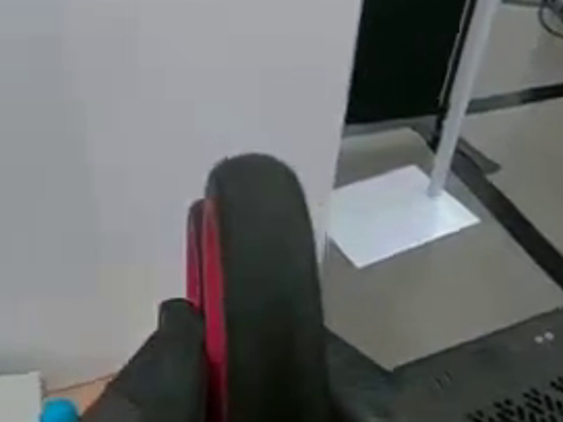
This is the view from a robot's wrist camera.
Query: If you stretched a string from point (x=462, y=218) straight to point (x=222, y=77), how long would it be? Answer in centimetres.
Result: 157.6 cm.
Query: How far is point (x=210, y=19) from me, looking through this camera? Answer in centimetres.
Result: 19.4 cm.
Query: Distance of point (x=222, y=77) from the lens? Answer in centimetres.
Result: 20.8 cm.
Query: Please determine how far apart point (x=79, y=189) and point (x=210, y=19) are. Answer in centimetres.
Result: 6.8 cm.
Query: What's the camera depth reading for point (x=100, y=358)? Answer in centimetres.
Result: 26.4 cm.
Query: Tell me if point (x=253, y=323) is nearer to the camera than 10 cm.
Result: Yes.
